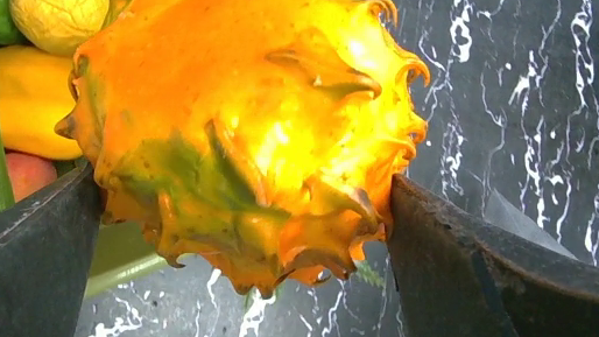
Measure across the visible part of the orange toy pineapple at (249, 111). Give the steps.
Physical size: about 8.6 cm
Endpoints: (112, 18), (388, 205)
Size in the image = sqrt((388 - 112)^2 + (205 - 18)^2) = 333 px
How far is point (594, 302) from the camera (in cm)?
5.6
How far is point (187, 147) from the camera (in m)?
0.108
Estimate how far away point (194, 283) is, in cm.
41.6
